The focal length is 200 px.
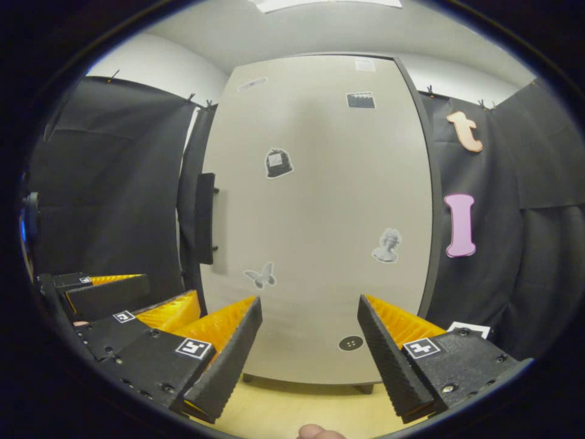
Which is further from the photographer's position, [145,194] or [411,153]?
[145,194]

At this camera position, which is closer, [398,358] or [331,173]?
[398,358]

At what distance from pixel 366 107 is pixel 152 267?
0.892 meters

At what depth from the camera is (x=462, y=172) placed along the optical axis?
1.903 feet

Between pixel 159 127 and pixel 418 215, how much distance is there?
1063mm

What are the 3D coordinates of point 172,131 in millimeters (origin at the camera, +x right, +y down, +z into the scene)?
(-611, -498, 742)

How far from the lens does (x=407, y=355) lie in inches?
2.21

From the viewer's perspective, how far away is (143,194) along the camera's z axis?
24.76 inches

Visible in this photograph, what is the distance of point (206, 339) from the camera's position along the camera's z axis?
8.0 cm

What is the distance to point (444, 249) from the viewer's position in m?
0.600

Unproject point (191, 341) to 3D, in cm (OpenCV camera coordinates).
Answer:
(-5.2, 6.7, 6.8)

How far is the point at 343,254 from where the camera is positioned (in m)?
0.262

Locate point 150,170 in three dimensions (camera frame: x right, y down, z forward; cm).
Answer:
(-62.6, -24.5, 66.2)

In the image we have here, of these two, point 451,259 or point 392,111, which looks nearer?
point 392,111

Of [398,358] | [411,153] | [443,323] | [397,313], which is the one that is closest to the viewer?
[398,358]

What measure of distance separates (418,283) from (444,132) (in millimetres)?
874

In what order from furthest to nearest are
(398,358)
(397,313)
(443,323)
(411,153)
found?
(443,323) → (411,153) → (397,313) → (398,358)

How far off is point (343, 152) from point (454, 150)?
0.767m

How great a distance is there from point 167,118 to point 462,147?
143.4cm

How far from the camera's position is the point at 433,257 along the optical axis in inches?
8.57

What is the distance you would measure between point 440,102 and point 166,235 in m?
1.519

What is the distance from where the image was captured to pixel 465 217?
0.567 m

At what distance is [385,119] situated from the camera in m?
0.243
